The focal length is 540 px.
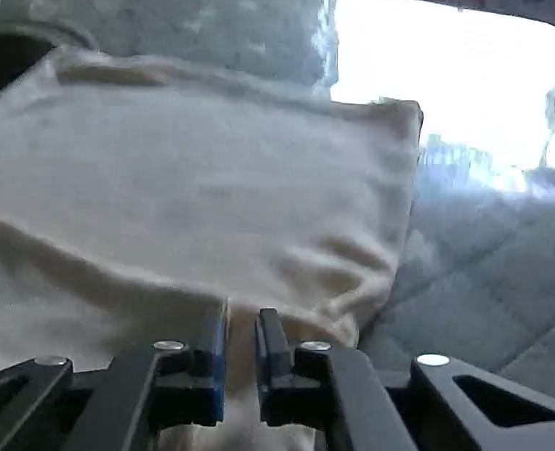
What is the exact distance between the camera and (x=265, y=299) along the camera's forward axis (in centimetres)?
21.6

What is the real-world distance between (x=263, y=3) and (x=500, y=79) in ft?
0.852

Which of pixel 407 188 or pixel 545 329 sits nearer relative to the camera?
pixel 545 329

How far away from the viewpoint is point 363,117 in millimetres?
347

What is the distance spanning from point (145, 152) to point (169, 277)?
0.330ft

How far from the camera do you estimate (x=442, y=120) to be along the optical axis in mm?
364

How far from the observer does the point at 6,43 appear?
439mm

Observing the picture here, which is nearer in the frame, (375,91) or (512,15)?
(375,91)

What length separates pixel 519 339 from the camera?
0.219 m

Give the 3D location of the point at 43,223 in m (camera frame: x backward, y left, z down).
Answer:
(-0.245, 0.114, 0.000)

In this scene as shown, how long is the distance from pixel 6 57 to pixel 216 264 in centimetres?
32.2

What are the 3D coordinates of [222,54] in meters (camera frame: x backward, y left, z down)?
(-0.427, 0.044, -0.141)

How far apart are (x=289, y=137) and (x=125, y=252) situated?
0.133 m

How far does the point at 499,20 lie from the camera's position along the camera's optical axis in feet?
1.879

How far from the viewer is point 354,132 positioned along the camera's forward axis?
0.334 metres

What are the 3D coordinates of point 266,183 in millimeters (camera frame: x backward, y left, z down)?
(-282, 5, -22)

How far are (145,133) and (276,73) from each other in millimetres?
134

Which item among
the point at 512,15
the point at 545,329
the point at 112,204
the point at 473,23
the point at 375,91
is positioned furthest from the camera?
the point at 512,15

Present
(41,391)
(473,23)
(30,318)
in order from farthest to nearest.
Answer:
1. (473,23)
2. (30,318)
3. (41,391)

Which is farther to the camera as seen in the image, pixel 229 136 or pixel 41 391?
pixel 229 136

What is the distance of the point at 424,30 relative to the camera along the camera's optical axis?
0.516 m

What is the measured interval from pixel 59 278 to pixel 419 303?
15.5 centimetres

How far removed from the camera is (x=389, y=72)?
16.60 inches
